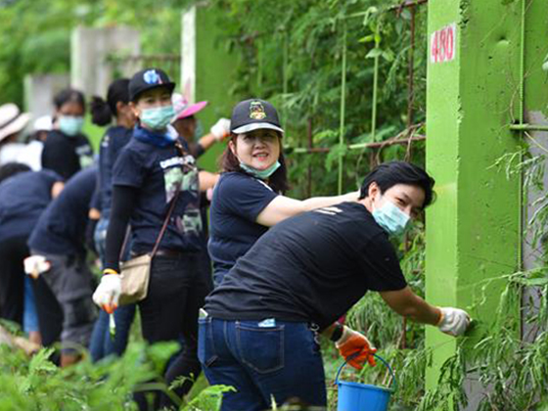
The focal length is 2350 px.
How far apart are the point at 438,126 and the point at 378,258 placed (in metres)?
1.35

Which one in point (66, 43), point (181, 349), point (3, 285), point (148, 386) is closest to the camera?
point (148, 386)

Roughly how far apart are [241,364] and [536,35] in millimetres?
1769

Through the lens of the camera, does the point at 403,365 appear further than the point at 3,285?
No

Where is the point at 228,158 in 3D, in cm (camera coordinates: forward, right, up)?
(940, -18, 19)

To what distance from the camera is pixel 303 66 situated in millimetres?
13359

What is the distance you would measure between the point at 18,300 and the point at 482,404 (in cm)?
877

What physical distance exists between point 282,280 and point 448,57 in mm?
1485

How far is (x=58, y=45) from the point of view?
1298 inches

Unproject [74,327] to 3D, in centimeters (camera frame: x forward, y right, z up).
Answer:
(1475, -125, -77)

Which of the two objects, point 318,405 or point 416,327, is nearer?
point 318,405

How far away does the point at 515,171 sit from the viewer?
28.2 ft

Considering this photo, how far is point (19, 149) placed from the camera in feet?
65.2

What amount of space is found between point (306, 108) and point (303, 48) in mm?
360

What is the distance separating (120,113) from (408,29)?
10.1ft

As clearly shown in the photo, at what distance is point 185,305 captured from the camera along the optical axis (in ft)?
36.9

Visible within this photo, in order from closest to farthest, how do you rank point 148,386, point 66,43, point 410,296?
point 410,296
point 148,386
point 66,43

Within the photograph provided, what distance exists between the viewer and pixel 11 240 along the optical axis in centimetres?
1630

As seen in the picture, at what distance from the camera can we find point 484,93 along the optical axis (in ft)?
29.6

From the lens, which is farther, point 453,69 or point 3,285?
point 3,285

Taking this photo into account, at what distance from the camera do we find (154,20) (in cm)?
3053

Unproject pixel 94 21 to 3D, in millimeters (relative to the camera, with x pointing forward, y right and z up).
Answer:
(33263, -2548, 2618)

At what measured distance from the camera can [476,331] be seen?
29.5 feet
